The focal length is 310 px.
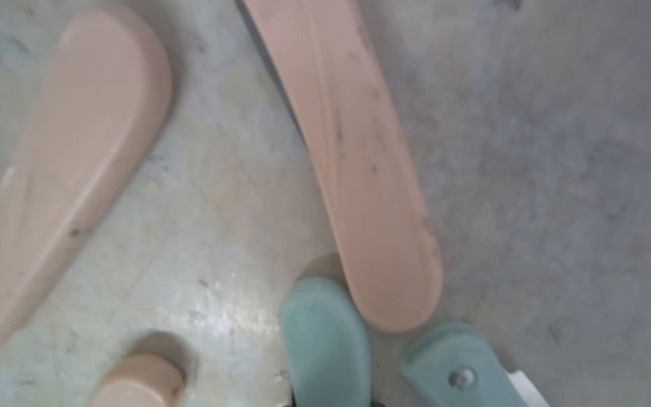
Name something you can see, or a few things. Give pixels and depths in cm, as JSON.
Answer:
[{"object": "long pink knife", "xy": [339, 131], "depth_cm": 6.9}, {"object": "mint-teal knife", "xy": [326, 357], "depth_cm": 7.5}]

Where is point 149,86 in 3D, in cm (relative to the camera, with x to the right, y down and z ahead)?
(-3.9, -2.4, 7.4)

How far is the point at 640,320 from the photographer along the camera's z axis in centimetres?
7.6

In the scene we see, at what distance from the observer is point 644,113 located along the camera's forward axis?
6.8cm

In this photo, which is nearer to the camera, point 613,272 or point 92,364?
point 613,272

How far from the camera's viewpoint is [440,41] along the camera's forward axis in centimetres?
7.0

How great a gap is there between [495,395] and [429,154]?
0.06 m

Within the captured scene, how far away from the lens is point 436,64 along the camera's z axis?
7.1cm

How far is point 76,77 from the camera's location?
72 millimetres

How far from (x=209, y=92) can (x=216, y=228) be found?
0.03 metres

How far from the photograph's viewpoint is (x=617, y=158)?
70 mm

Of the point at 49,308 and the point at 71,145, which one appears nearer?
the point at 71,145

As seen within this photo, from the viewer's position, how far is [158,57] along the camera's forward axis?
0.247 feet

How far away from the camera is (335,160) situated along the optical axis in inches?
2.73

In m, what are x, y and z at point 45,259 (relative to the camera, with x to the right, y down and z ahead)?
(-0.072, 0.014, 0.083)

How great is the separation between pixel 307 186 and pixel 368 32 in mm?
35
